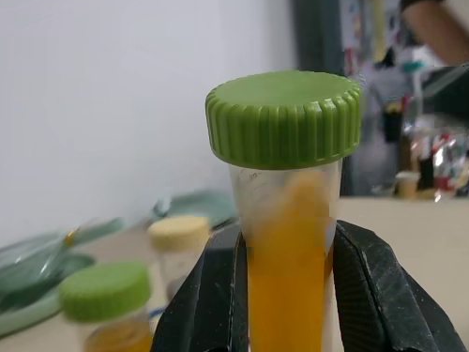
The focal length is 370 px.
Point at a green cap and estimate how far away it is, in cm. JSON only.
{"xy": [288, 119], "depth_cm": 6.6}
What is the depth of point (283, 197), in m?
0.078
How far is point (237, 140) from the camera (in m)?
0.071
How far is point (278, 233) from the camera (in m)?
0.083
